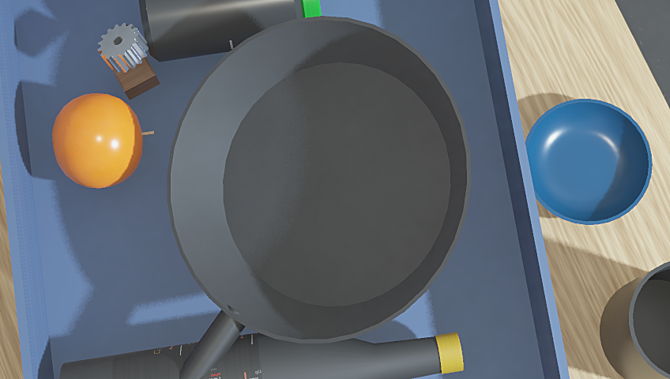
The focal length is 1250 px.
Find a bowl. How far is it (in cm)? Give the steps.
Position in the image: (589, 161)
Edge pixels: (578, 98), (602, 222)
Span in the image = sqrt((602 - 578)^2 + (222 - 98)^2) = 126 px
Physical span: about 10.3 cm
Depth = focal length * physical span / span in the image = 1250 * 10.3 / 126 = 102.2 cm
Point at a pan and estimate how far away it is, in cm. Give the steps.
Position in the image: (316, 184)
Edge pixels: (308, 17), (329, 342)
Span in the image = sqrt((329 - 308)^2 + (342 - 17)^2) = 326 px
Physical span: about 23.8 cm
Depth = focal length * physical span / span in the image = 1250 * 23.8 / 326 = 91.3 cm
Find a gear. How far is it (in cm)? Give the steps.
Position in the image: (122, 47)
Edge pixels: (105, 61), (140, 33)
Span in the image = sqrt((140 - 105)^2 + (61 - 33)^2) = 45 px
Physical span: about 3.5 cm
Depth = focal length * physical span / span in the image = 1250 * 3.5 / 45 = 97.2 cm
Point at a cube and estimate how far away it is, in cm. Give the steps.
Position in the image: (137, 79)
Edge pixels: (121, 85), (151, 68)
Span in the image = sqrt((151 - 121)^2 + (85 - 68)^2) = 34 px
Physical span: about 2.8 cm
Depth = focal length * physical span / span in the image = 1250 * 2.8 / 34 = 102.9 cm
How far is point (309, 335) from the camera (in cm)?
90.7
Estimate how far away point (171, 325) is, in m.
1.009
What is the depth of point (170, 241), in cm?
102.2
